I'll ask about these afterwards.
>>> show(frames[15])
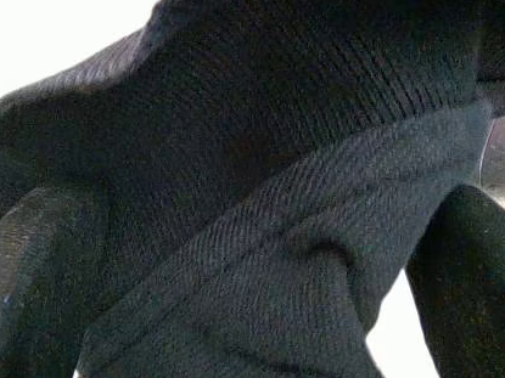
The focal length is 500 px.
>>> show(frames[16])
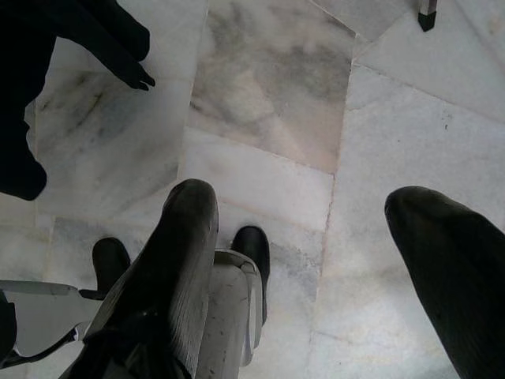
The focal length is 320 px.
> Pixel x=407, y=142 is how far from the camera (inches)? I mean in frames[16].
Around 23.5 in.
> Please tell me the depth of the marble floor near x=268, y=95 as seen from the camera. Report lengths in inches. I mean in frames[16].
23.6 in.
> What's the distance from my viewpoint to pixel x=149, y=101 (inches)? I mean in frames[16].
Roughly 23.8 in from the viewpoint.
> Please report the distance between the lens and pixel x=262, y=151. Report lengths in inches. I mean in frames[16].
I'd estimate 23.6 in.
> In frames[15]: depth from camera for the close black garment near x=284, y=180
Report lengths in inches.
The depth is 2.8 in.
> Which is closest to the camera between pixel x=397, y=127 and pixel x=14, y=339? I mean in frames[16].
I'd say pixel x=14, y=339.
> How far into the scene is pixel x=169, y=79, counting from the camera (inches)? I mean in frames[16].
23.8 in, roughly.
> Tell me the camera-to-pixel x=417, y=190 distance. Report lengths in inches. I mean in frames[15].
I'd say 2.6 in.
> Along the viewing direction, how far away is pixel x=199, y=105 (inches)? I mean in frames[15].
Pixel x=199, y=105 sits about 2.9 in away.
